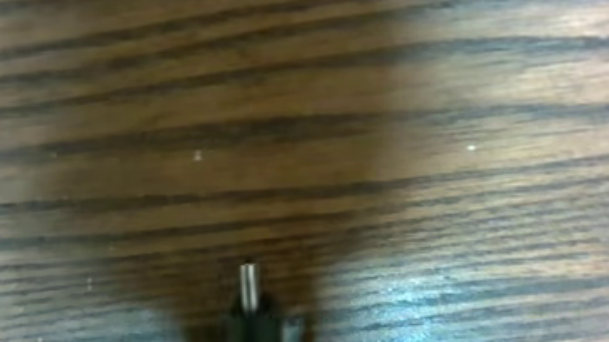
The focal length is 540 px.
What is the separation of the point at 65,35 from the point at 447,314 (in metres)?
0.076

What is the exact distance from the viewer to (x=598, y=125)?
86mm

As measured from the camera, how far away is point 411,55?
0.264 ft

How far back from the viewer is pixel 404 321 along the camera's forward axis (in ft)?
0.313

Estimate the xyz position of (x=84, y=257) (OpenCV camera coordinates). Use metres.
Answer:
(-0.037, 0.014, 0.088)

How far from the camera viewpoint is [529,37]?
8.1 centimetres

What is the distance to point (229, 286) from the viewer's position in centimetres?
9.1

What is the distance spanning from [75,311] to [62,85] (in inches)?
1.54

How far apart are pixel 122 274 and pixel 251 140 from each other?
3.2 centimetres

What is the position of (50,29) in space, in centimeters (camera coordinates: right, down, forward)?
(-3.6, -2.0, 7.6)

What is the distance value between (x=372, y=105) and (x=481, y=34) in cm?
1.8

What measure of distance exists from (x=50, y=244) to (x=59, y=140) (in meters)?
0.018

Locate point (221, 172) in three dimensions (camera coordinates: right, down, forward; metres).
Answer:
(-0.013, 0.000, 0.084)

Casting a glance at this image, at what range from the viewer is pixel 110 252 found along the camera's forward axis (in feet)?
0.287

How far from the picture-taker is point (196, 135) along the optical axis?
82mm

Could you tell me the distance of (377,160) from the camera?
0.280 ft

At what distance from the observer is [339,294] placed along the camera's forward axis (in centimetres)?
9.3
